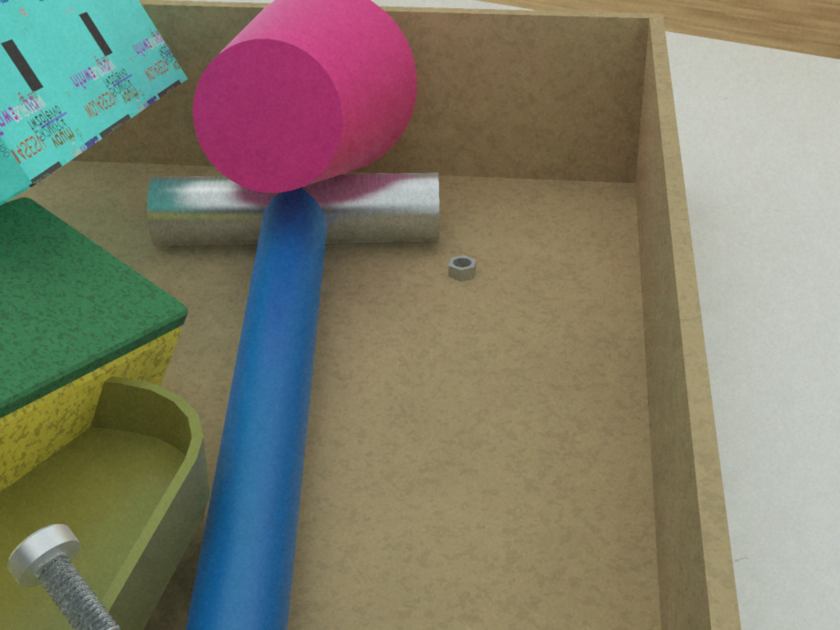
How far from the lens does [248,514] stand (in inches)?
13.47

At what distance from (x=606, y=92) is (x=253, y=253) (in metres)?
0.157

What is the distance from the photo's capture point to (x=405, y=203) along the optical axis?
497 mm

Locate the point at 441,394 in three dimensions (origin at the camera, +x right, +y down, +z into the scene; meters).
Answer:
(0.007, 0.026, 0.429)

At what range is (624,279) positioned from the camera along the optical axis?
48.9 centimetres

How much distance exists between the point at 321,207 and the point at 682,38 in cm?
29.3

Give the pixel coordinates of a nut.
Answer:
[462,268]

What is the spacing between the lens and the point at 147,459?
0.364 m

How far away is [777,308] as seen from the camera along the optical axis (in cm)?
47.6

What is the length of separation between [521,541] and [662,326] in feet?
0.246

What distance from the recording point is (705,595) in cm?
25.5

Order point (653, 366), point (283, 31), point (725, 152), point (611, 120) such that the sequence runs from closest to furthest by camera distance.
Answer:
point (653, 366) → point (283, 31) → point (611, 120) → point (725, 152)

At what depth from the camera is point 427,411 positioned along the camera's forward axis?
42.1cm

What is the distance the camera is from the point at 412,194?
49.7 cm

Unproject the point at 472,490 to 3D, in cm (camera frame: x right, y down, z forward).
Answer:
(1.5, 5.2, 38.8)

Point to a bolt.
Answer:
[59,576]

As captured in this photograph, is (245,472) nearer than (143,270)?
Yes

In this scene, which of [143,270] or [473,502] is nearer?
[473,502]

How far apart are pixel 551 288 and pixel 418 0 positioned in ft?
1.075
